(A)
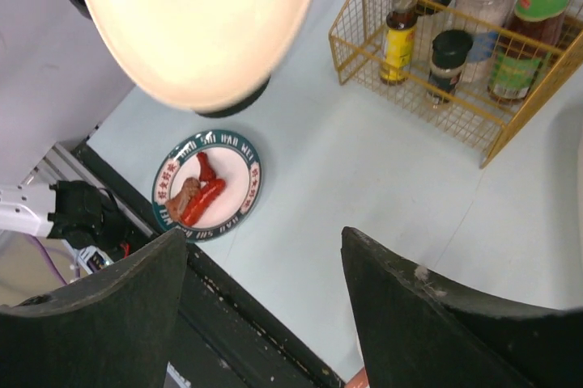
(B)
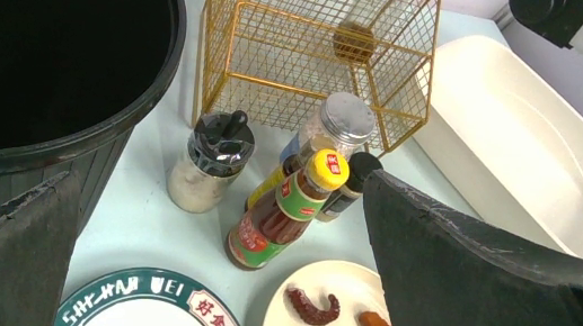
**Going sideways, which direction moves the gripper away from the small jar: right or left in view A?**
left

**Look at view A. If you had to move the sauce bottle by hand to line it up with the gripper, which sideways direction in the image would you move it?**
left

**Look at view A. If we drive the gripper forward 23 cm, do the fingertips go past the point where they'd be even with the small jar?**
nope

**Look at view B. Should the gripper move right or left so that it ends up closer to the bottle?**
right

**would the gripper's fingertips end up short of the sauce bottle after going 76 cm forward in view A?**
nope

